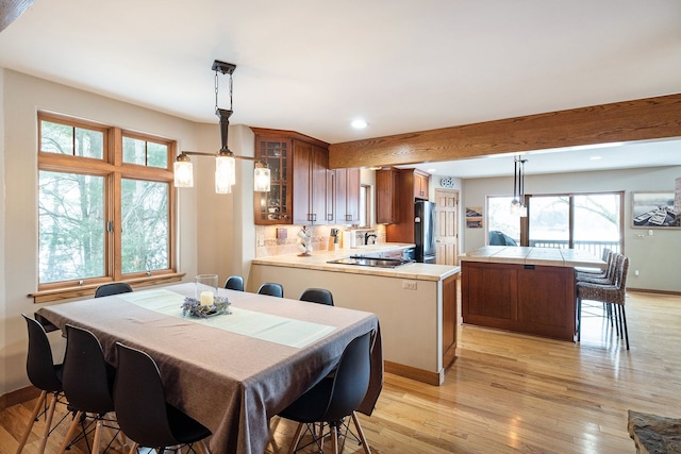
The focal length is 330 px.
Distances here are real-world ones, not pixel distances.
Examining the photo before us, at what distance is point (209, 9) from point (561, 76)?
2.36 meters

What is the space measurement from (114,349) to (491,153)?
3.48 meters

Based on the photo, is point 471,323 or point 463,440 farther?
point 471,323

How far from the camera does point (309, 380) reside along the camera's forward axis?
1484mm

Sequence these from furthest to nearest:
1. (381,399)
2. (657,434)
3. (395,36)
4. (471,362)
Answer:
(471,362), (381,399), (395,36), (657,434)

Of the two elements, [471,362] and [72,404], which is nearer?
[72,404]

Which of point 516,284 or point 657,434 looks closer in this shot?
point 657,434

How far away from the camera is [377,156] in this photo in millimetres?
4082

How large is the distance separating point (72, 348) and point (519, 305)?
4.24 meters

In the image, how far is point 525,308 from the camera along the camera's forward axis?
3.96m

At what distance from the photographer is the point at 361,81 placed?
2488 millimetres

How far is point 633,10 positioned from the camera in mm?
1618

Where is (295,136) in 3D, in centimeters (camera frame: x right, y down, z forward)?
(-54, -109, 394)

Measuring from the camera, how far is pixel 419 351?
2.87 meters

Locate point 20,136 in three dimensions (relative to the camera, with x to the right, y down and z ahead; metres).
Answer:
(-2.41, -0.68, 2.47)

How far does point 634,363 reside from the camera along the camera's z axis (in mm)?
3152

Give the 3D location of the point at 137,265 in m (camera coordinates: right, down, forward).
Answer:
(-2.04, 0.39, 3.30)

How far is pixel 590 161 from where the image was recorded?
5453mm

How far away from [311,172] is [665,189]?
6.59 meters

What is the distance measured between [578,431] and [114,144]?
432 centimetres

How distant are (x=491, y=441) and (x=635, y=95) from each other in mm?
2915

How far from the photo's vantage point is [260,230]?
393 cm

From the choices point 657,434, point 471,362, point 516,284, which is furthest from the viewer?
point 516,284
